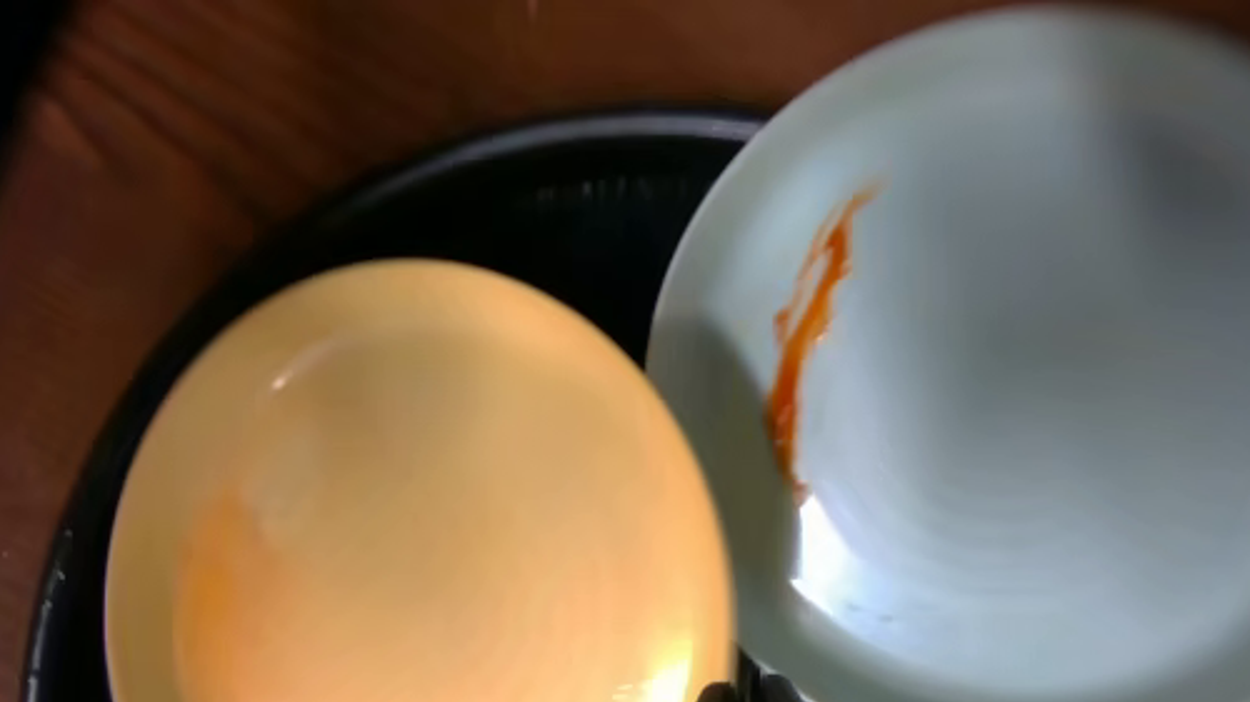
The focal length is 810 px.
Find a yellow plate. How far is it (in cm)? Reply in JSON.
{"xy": [418, 595], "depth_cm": 22.7}
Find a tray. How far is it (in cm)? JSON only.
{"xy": [558, 201], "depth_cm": 23.2}
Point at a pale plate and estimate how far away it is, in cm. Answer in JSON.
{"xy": [1128, 385], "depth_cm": 20.9}
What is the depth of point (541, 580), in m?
0.222
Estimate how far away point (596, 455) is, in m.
0.212
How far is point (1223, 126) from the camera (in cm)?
19.1
